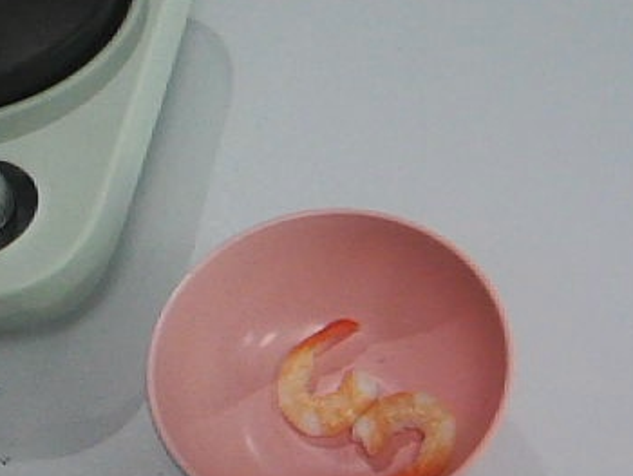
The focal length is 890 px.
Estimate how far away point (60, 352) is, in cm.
39.7
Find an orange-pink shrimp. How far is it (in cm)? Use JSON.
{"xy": [311, 413], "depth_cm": 37.0}
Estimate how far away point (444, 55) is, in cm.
49.7
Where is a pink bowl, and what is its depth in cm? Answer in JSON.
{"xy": [304, 270], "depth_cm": 37.4}
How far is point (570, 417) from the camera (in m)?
0.39
